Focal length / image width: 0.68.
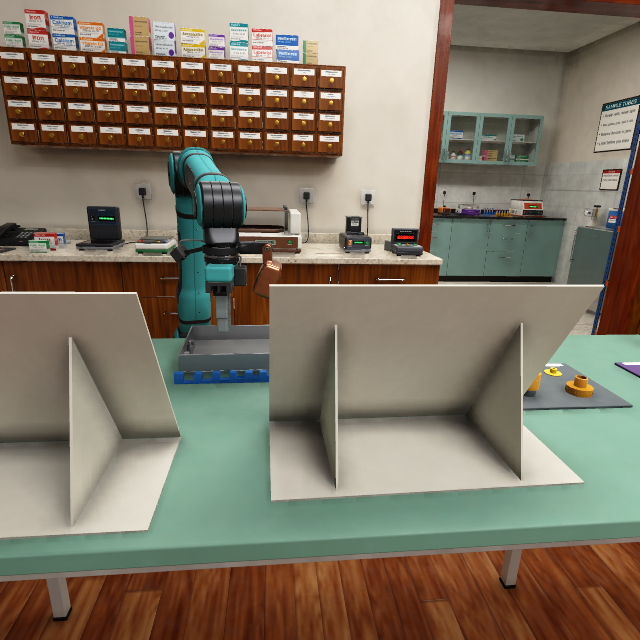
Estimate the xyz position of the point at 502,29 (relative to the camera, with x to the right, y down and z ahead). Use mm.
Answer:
(2036, -3241, 4963)

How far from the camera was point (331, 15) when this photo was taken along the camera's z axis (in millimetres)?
2315

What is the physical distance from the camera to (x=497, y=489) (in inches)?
23.02

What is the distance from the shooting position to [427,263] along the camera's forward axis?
7.176 ft

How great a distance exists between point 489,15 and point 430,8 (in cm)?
291.0

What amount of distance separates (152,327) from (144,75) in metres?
1.20

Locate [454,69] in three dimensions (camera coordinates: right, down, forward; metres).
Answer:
(1.703, -3.172, 5.634)

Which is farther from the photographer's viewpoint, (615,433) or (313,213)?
(313,213)

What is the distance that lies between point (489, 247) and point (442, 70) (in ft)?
12.11

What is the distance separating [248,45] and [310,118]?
53.0cm

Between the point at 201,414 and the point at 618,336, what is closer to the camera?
the point at 201,414

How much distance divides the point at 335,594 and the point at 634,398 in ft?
3.34

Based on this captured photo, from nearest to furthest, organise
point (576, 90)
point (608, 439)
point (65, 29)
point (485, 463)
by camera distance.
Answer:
1. point (485, 463)
2. point (608, 439)
3. point (65, 29)
4. point (576, 90)

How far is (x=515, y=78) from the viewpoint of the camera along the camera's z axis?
574.0 cm

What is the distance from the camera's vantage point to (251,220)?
101.47 inches

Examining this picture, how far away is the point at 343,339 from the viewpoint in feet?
1.94

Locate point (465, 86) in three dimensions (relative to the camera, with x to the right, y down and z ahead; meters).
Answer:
(1.866, -2.995, 5.706)

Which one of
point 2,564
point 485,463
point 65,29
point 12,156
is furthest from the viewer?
point 12,156

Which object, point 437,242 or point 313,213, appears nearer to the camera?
point 313,213

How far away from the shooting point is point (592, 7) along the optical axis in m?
2.49

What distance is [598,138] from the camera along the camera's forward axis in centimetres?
517.9

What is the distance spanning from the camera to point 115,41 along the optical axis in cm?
209.6

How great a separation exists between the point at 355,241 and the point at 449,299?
5.725ft
